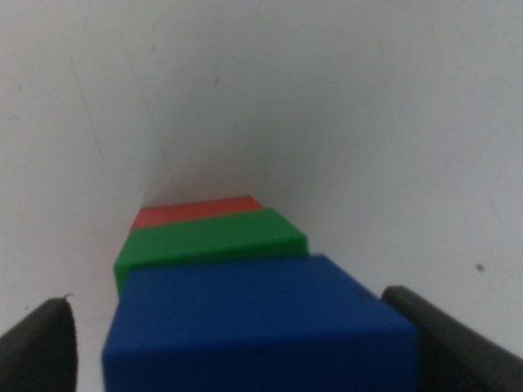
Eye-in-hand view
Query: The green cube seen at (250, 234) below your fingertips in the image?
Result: no
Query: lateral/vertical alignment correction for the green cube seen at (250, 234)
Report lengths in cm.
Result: 0.7 cm to the right; 0.4 cm up
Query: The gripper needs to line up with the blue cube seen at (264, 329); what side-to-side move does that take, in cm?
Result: 0.5 cm to the right
